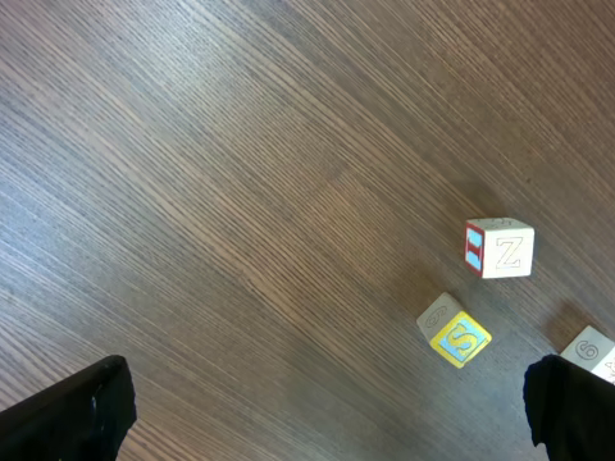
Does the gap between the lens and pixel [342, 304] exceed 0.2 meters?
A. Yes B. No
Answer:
A. Yes
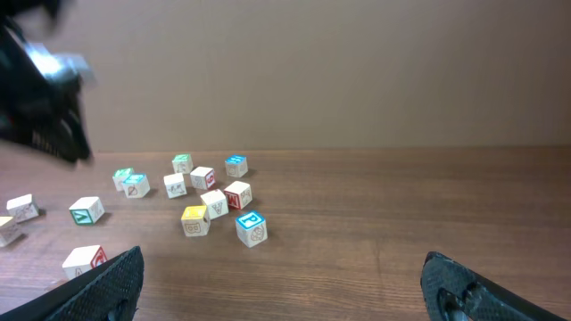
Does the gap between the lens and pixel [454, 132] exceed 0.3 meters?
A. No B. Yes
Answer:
B. Yes
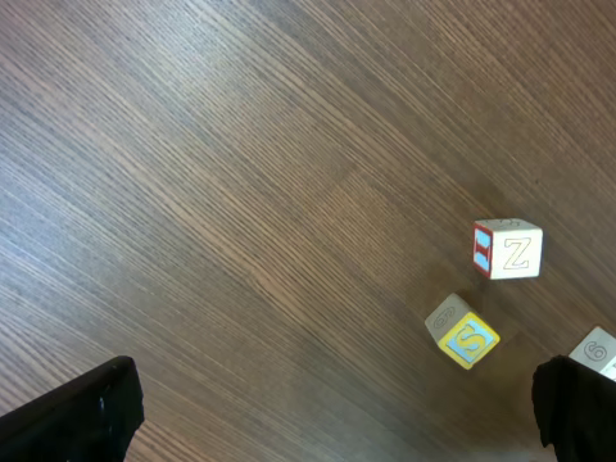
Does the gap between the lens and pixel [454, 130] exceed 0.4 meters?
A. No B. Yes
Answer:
A. No
